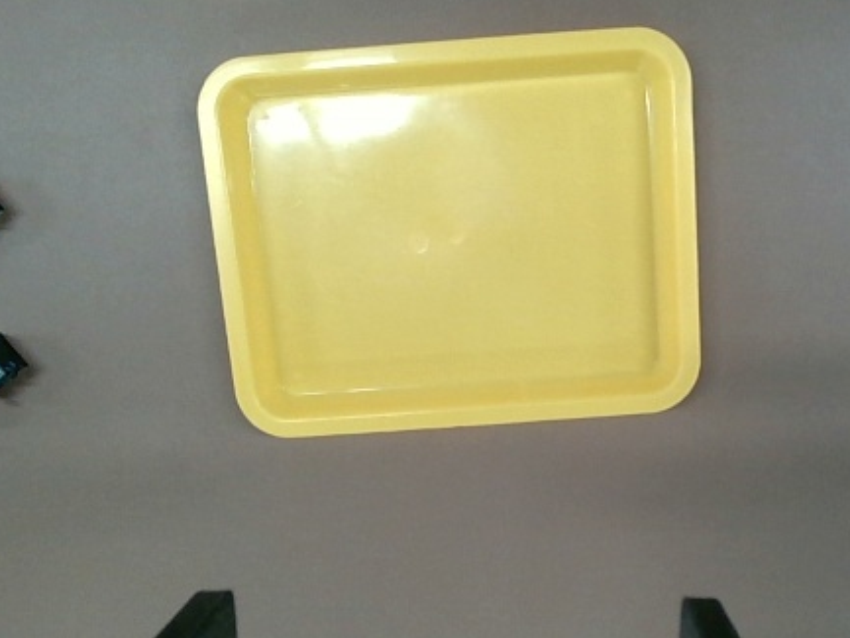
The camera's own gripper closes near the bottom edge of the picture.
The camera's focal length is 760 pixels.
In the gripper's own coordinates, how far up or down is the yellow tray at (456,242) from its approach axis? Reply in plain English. The up/down offset of the yellow tray at (456,242) from the tool axis, in gripper coordinates, is 81 mm up.
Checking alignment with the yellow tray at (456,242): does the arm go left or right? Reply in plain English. Aligning the TCP with the yellow tray requires a shift to the left.
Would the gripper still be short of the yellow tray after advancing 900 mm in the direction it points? no
